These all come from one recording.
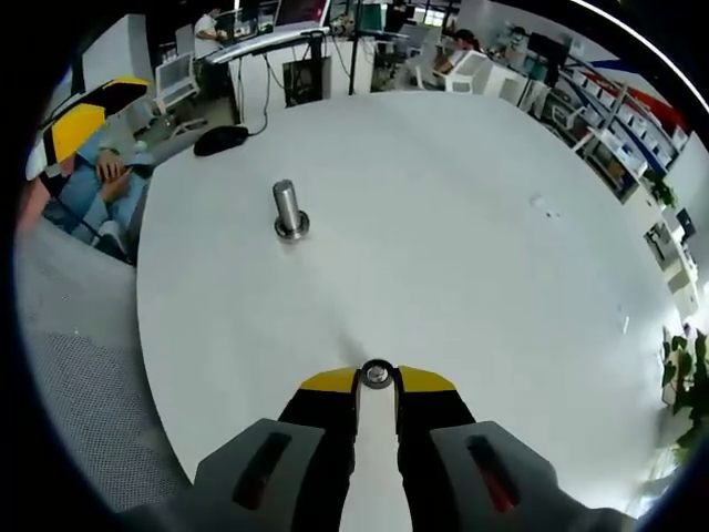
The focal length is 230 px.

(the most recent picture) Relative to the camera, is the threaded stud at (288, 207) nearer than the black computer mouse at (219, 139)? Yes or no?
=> Yes.
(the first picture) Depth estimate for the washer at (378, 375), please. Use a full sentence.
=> Seen from the camera, the washer at (378, 375) lies at a depth of 12.4 centimetres.
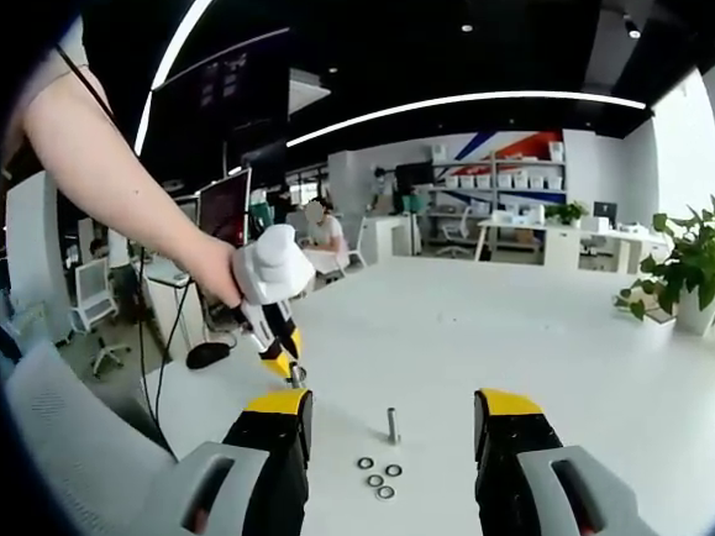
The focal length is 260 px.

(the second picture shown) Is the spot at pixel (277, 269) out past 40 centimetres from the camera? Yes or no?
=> No.
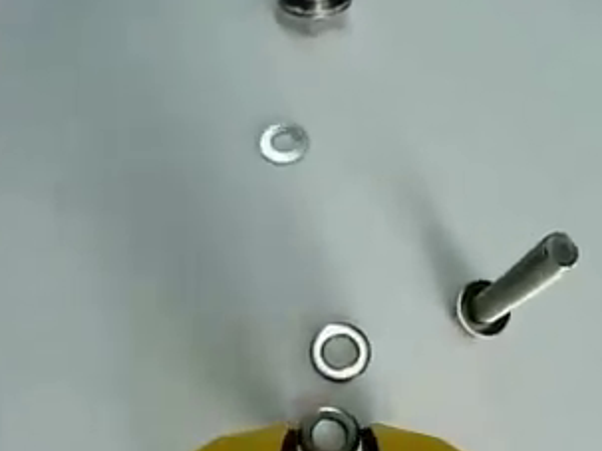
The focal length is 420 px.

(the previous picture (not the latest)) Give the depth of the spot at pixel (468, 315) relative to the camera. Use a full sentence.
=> The camera's distance to the spot at pixel (468, 315) comes out to 59.6 centimetres.
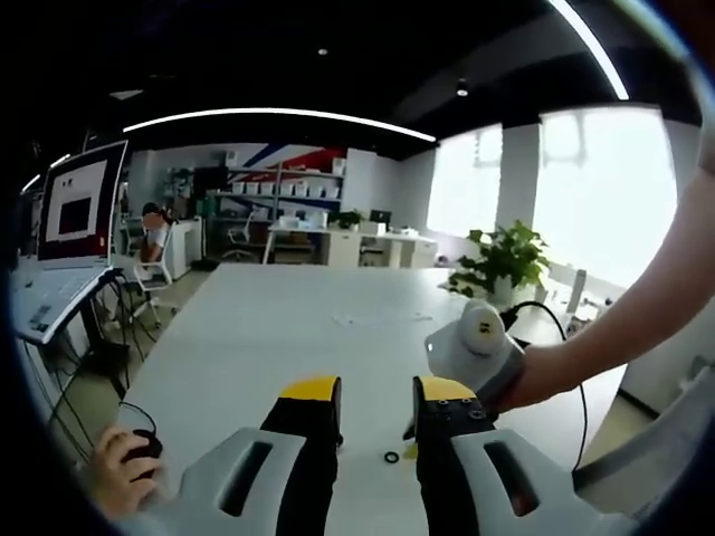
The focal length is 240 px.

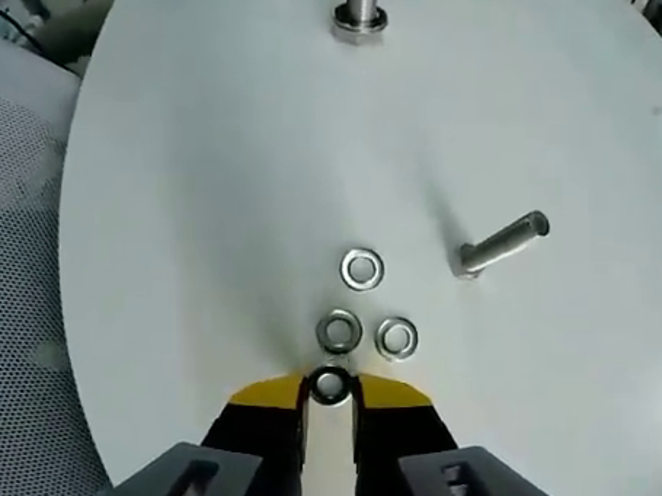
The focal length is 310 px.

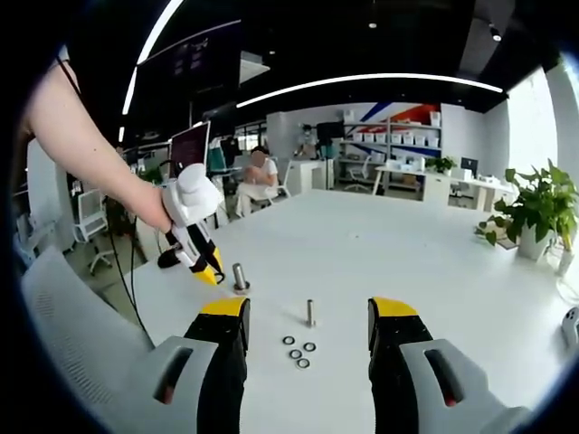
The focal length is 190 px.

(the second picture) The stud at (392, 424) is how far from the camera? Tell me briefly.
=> The scene depth at the stud at (392, 424) is 26.3 centimetres.
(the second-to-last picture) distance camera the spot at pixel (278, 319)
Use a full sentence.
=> From the lens, the spot at pixel (278, 319) is about 13.3 centimetres away.
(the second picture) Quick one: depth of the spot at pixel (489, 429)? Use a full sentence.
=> Relative to the camera, the spot at pixel (489, 429) sits at a depth of 6.6 centimetres.
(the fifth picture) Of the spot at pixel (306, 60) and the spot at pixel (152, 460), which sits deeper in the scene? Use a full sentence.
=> Of the spot at pixel (306, 60) and the spot at pixel (152, 460), the more remote from the camera is the spot at pixel (306, 60).
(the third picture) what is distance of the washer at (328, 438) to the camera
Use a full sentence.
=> In camera coordinates, the washer at (328, 438) has a depth of 11.8 centimetres.
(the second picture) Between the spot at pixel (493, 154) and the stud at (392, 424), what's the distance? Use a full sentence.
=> Measured point to point, the spot at pixel (493, 154) and the stud at (392, 424) are 580.3 centimetres apart.
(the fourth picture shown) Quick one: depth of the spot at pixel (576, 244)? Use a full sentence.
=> Along the camera's viewing axis, the spot at pixel (576, 244) is 179.6 centimetres out.
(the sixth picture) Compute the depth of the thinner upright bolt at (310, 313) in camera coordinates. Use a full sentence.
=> The scene depth at the thinner upright bolt at (310, 313) is 27.5 centimetres.
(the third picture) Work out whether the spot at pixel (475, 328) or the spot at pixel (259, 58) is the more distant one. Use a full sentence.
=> As for the spot at pixel (475, 328) and the spot at pixel (259, 58), the farther away is the spot at pixel (259, 58).
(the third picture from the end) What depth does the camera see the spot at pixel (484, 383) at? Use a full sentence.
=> Seen from the camera, the spot at pixel (484, 383) lies at a depth of 16.5 centimetres.
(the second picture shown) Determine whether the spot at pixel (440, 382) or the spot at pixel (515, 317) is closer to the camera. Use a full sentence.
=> The spot at pixel (440, 382) and the spot at pixel (515, 317) differ in depth, and the closer of them is the spot at pixel (440, 382).
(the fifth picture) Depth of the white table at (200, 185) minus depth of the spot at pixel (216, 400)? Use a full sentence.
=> Measured from the camera, the white table at (200, 185) sits behind the spot at pixel (216, 400) by 2.5 centimetres.
